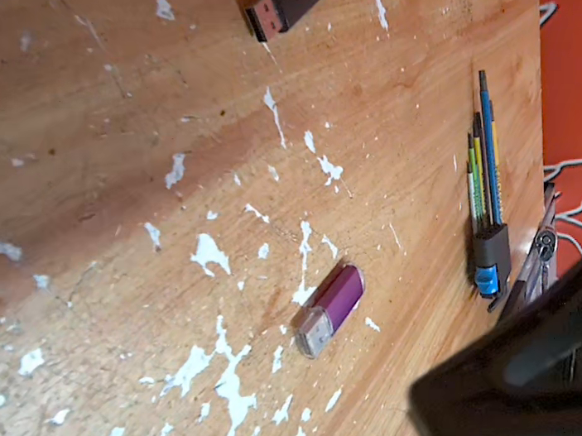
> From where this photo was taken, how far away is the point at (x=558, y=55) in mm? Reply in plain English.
It's 669 mm away.
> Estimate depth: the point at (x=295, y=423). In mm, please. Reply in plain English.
Roughly 251 mm.
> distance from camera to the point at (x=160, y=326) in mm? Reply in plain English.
Estimated at 192 mm.
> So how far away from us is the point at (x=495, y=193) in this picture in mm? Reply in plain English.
About 424 mm from the camera.
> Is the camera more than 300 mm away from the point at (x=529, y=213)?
Yes.
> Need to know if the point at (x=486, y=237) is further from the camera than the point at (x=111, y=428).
Yes.
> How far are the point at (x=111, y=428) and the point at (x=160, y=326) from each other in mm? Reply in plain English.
Straight line: 31 mm.
